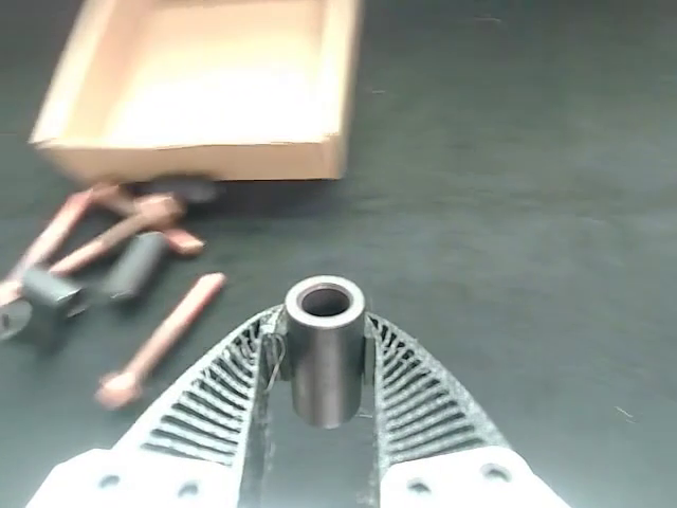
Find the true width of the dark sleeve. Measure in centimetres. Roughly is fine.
2 centimetres
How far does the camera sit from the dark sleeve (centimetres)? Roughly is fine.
12 centimetres
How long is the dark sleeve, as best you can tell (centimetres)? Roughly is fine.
4 centimetres
